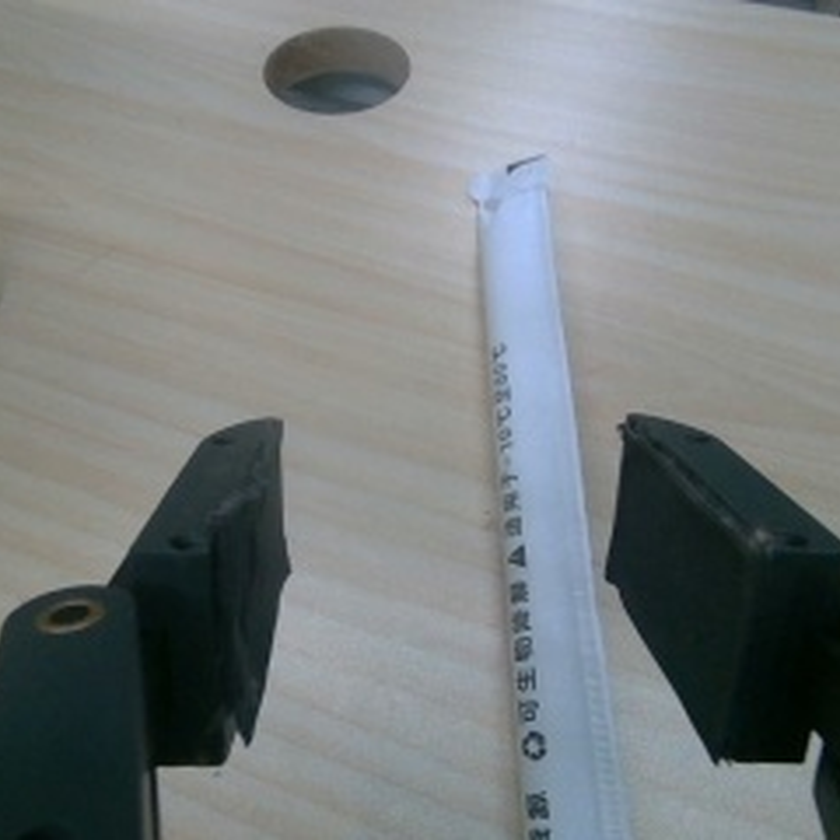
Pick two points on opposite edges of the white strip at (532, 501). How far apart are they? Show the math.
Real size ≈ 1.8 cm
Edge pixels: (500, 504), (584, 498)
Size in the image = √((584 - 500)² + (504 - 498)²) = 84 px
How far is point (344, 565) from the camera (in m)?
0.166
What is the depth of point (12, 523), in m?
0.172
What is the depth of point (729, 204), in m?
0.222
